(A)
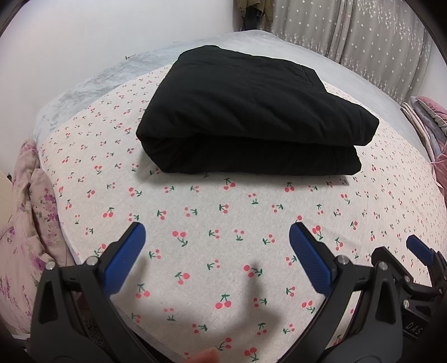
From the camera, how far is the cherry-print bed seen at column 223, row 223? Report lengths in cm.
15.5 cm
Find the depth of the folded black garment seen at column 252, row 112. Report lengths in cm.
13.4 cm
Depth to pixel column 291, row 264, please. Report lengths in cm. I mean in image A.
13.0 cm
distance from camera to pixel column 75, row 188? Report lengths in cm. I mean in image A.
17.0 cm
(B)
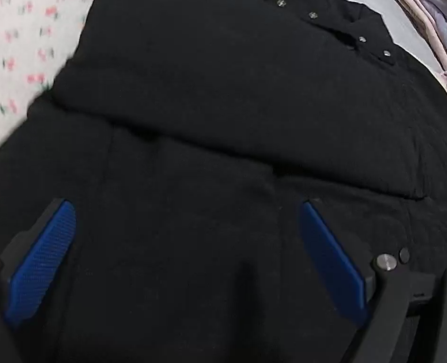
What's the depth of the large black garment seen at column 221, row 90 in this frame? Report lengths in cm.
17.9 cm
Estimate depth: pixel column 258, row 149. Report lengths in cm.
17.6 cm
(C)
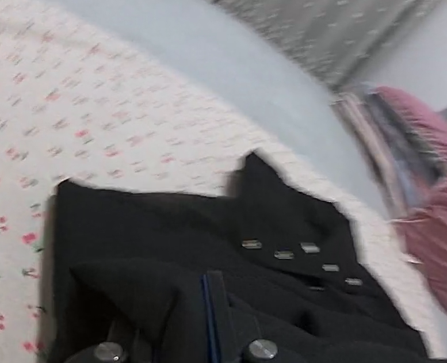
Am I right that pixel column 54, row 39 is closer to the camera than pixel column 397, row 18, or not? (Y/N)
Y
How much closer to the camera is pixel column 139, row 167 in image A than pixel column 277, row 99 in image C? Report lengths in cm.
63.0 cm
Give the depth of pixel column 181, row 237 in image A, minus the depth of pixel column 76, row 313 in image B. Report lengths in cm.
4.0 cm
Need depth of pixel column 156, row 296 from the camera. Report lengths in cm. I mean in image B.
12.2 cm
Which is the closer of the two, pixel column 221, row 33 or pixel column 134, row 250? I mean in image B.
pixel column 134, row 250
